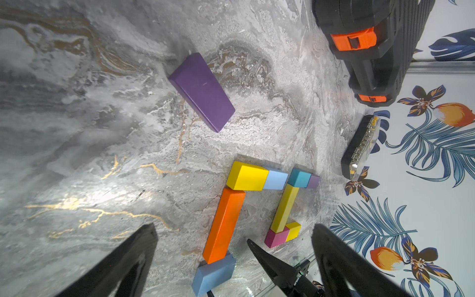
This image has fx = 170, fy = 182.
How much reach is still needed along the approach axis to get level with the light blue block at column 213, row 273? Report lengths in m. 0.060 m in the pointing direction.
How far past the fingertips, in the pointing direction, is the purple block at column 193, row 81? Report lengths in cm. Approx. 7.2 cm.
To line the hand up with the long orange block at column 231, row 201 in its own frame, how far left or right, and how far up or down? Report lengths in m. Move the gripper 0.003 m left and 0.063 m down.
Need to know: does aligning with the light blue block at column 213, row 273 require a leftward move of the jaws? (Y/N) Y
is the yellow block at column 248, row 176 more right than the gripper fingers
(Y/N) Y
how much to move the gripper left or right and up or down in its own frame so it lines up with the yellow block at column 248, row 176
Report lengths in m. The in-plane displacement from the gripper axis to the yellow block at column 248, row 176 amounts to 0.018 m right and 0.043 m down.
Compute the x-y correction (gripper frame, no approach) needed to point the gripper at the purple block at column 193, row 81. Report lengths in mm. The alignment correction needed for the purple block at column 193, row 81 in the gripper frame is 31 mm left and 69 mm up.
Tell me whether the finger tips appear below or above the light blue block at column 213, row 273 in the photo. The finger tips appear above the light blue block at column 213, row 273 in the photo.
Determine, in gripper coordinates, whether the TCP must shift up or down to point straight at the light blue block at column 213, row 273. For pointing at the light blue block at column 213, row 273, the required vertical shift in the gripper's frame is down.
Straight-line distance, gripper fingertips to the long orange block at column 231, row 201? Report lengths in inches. I estimate 4.2 in.
